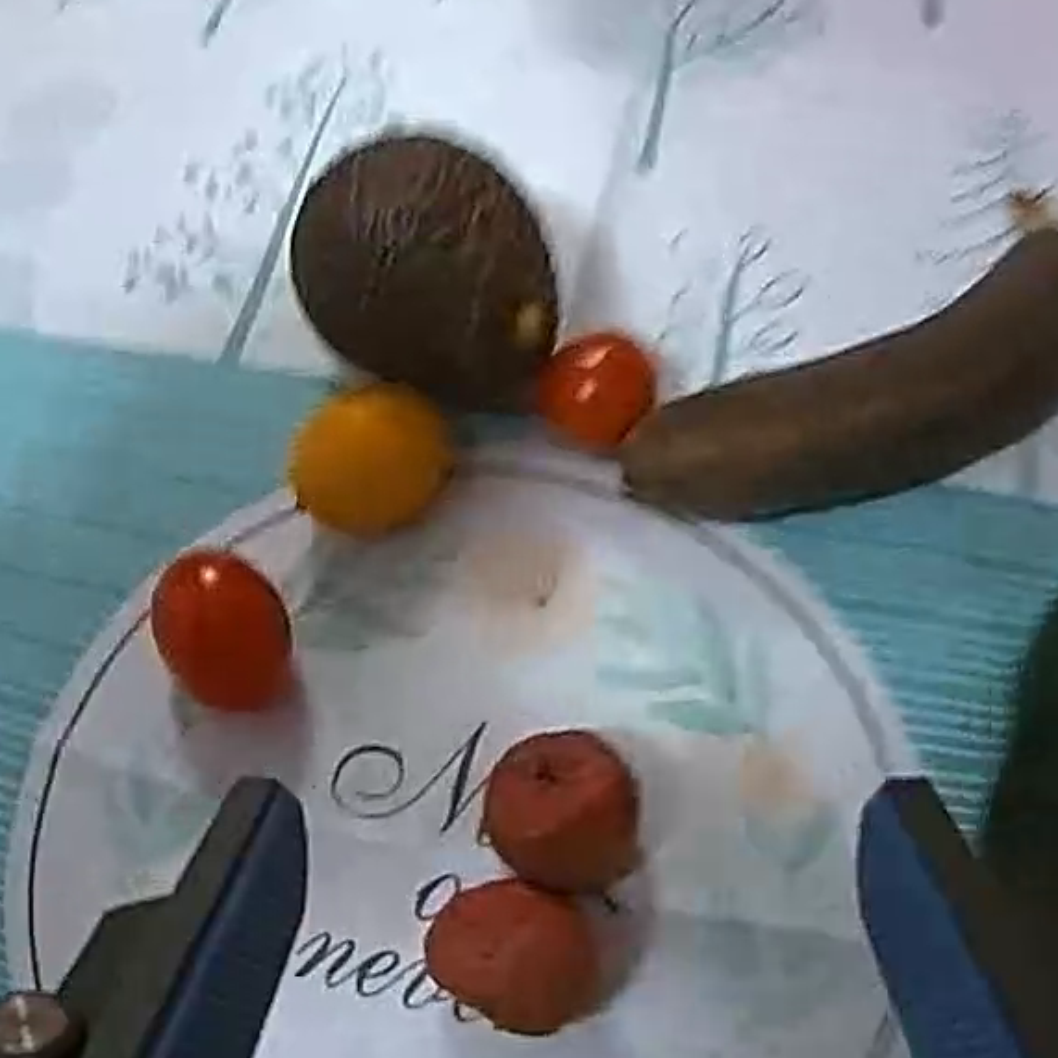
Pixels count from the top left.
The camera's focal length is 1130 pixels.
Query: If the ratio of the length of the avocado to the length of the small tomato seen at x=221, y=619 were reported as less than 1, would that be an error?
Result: Yes
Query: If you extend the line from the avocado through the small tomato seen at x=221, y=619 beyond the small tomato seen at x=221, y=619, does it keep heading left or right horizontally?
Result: Left
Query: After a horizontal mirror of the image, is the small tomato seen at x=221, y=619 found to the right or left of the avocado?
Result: Right
